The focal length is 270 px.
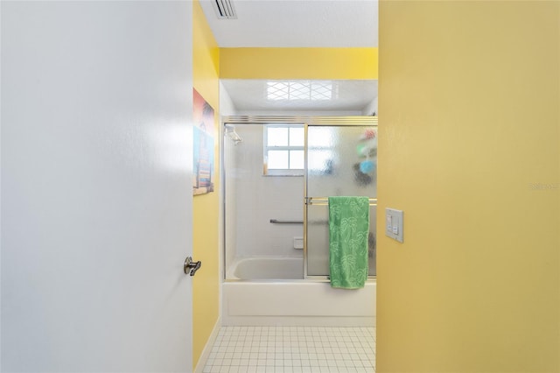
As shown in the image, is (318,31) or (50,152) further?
(318,31)

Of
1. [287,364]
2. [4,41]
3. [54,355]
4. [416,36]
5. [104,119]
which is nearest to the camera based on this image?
[4,41]

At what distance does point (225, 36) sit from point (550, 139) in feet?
7.35

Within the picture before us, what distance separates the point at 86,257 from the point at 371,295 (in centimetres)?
240

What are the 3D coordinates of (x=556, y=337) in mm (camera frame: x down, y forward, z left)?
(250, 448, -457)

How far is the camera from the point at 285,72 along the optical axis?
2.37 meters

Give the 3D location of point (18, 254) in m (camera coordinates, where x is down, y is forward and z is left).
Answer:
(0.10, 0.39, 0.37)

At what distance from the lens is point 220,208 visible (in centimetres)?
238

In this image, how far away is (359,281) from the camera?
2402 mm

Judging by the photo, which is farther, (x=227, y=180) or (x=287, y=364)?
(x=227, y=180)

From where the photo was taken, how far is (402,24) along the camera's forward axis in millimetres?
951

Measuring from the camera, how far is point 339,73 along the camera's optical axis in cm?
236

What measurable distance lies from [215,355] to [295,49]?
2.54 metres

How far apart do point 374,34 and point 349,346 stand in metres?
2.46

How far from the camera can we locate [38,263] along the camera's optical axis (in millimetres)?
415

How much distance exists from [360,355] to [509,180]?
1.97m

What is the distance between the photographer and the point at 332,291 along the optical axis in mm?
2430

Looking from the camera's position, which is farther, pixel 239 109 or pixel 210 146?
pixel 239 109

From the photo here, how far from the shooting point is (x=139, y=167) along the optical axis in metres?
0.68

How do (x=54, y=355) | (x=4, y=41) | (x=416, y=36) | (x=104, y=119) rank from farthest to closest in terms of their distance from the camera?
(x=416, y=36) > (x=104, y=119) > (x=54, y=355) > (x=4, y=41)

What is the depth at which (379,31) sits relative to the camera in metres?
1.17

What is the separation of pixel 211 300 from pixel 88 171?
186 cm

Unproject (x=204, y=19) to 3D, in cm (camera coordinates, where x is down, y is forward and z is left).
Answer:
(-117, 189, 53)
